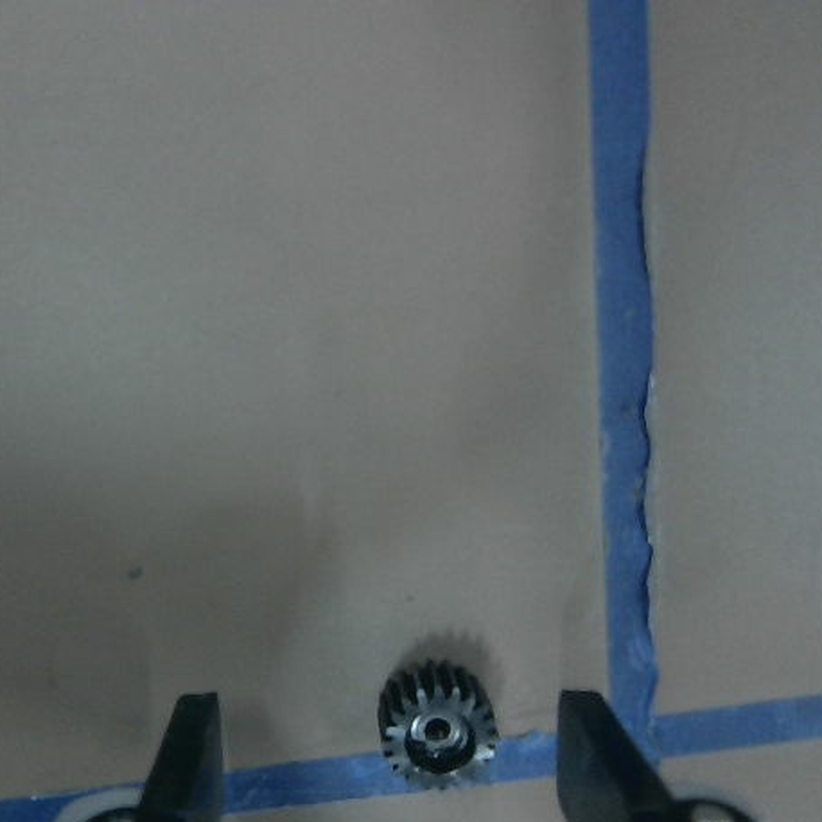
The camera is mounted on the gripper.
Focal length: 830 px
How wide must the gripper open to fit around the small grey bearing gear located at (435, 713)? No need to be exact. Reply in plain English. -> Approximately 2 cm.
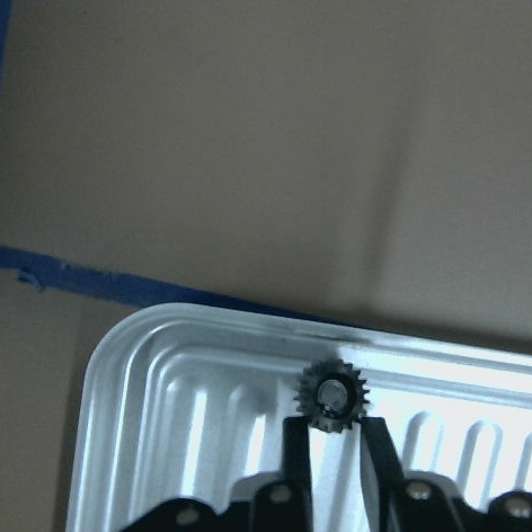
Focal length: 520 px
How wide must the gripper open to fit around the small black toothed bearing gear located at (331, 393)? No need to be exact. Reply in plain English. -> Approximately 2 cm.
